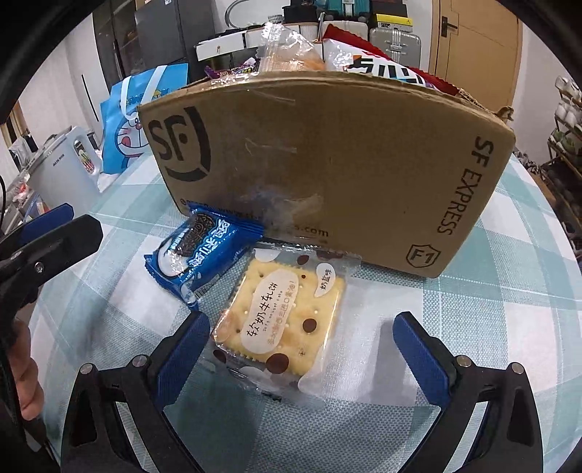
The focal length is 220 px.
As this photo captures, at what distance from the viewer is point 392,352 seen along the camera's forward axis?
0.345 ft

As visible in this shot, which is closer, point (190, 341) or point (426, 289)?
point (190, 341)

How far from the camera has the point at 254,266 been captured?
0.126 m

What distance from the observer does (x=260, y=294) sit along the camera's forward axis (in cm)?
11.4

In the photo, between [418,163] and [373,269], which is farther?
[373,269]

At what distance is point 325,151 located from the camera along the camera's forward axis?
0.282 feet

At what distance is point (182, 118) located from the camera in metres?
0.090

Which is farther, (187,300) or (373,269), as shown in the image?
(373,269)

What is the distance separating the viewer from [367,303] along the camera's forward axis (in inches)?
4.88

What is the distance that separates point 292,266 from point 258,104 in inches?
3.34

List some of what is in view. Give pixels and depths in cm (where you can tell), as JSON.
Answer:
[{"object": "clear-wrapped square cracker pack", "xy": [284, 317]}, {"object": "blue Doraemon tote bag", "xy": [135, 124], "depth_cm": 33.9}, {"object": "SF Express cardboard box", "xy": [327, 164], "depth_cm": 9.1}, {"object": "white appliance", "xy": [62, 175]}, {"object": "blue Oreo pack", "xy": [204, 255], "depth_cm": 11.8}]

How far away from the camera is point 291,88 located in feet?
0.221

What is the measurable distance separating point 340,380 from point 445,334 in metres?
0.068

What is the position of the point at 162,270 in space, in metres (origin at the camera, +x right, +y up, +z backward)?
(-0.083, -0.011, -0.113)

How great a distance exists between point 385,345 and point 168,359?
0.105 metres

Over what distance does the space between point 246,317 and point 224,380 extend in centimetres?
4.0

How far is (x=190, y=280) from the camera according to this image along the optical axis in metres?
0.113

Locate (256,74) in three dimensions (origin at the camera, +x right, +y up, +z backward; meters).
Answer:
(-0.019, 0.076, -0.072)
